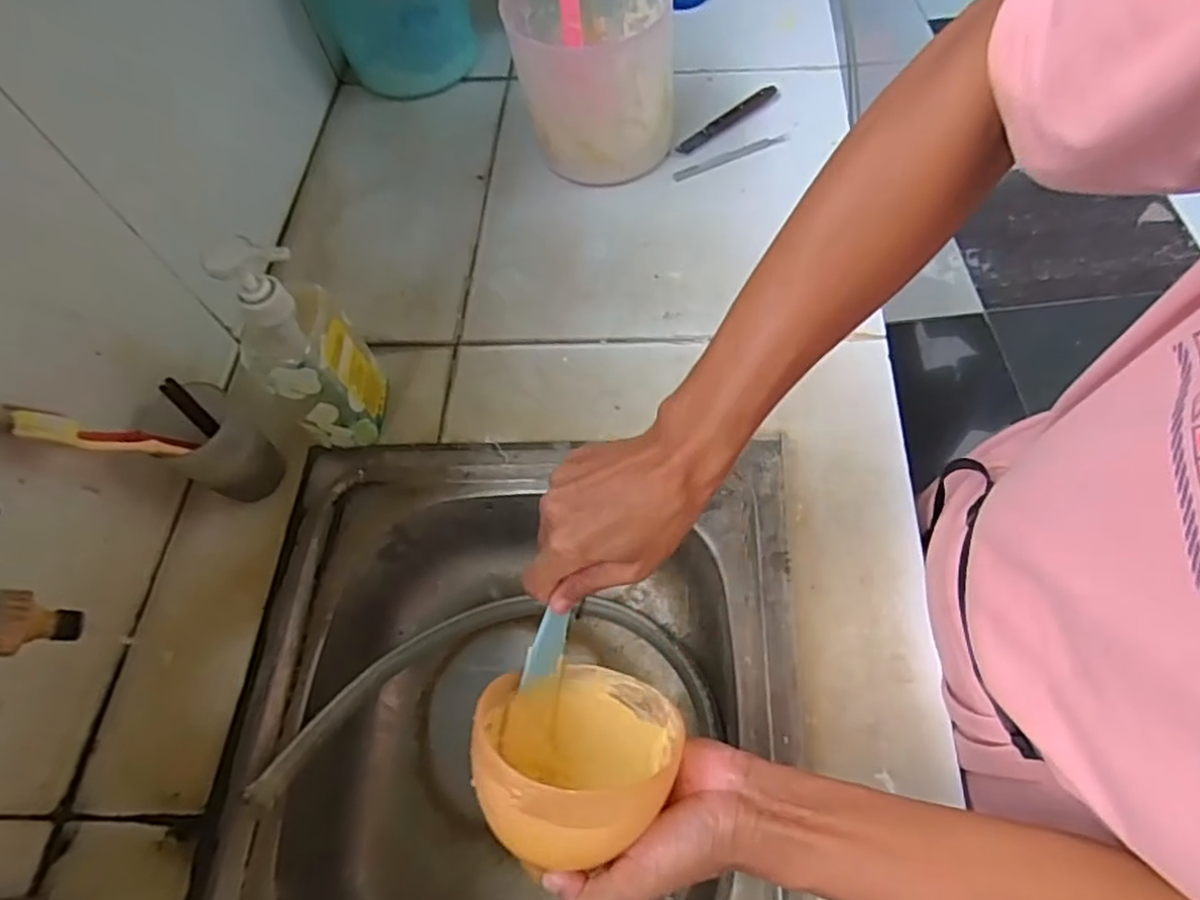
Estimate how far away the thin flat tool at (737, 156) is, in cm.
74.8
